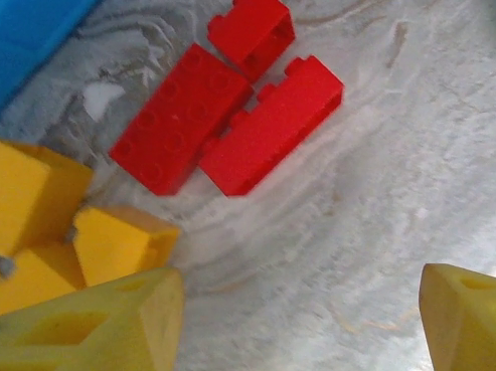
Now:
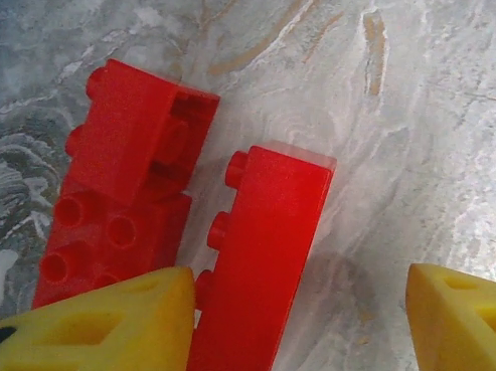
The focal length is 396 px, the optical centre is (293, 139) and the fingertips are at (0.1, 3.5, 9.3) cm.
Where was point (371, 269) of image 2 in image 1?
[350, 170]
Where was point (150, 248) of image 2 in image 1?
[232, 97]
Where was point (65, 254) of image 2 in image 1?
[179, 83]
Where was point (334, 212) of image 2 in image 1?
[340, 129]
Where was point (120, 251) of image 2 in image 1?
[214, 92]
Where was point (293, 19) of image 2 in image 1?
[356, 9]
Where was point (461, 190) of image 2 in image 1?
[420, 139]
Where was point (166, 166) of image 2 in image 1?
[256, 59]
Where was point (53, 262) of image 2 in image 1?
[169, 86]
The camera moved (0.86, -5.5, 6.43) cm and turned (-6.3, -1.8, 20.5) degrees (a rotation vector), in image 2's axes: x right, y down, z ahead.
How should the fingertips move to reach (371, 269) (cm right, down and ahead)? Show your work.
Match in image 1: (350, 170)
Lens distortion: small
Corrected for the turn = (350, 170) rotated by (6.3, 1.8, -20.5) degrees = (362, 103)
Disparity in y = 103 - 269 = -166 px
Pixels from centre = 103 - 139 = -36 px
Depth = (focal length × move down - pixels from centre × move ahead) / disparity = (396 × (-5.5) - (-36) × 6.43) / (-166) = (-2178 - (-231.48)) / (-166) = -1946.52 / (-166) = 11.7 cm
Right of the camera = (x - centre x) × depth / focal length = (371 - 293) × 11.7 / 396 = 2.3 cm
Down from the camera = (y - centre y) × depth / focal length = (269 - 139) × 11.7 / 396 = 3.8 cm
Offset = (right, down, depth) - fingertips = (2.3, 3.8, 11.7) - (0.1, 3.5, 9.3) = (2.2, 0.3, 2.4) cm
Between the fingers? no
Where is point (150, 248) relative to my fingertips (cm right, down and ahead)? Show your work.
Match in image 1: (232, 97)
Lens distortion: small
Corrected for the turn = (232, 97) rotated by (6.3, 1.8, -20.5) degrees = (225, 76)
Disparity in y = 76 - 248 = -172 px
Pixels from centre = 76 - 139 = -63 px
Depth = (focal length × move down - pixels from centre × move ahead) / disparity = (396 × (-5.5) - (-63) × 6.43) / (-172) = (-2178 - (-405.09)) / (-172) = -1772.91 / (-172) = 10.3 cm
Right of the camera = (x - centre x) × depth / focal length = (150 - 293) × 10.3 / 396 = -3.7 cm
Down from the camera = (y - centre y) × depth / focal length = (248 - 139) × 10.3 / 396 = 2.8 cm
Offset = (right, down, depth) - fingertips = (-3.7, 2.8, 10.3) - (0.1, 3.5, 9.3) = (-3.8, -0.7, 1.0) cm
Between the fingers? maybe
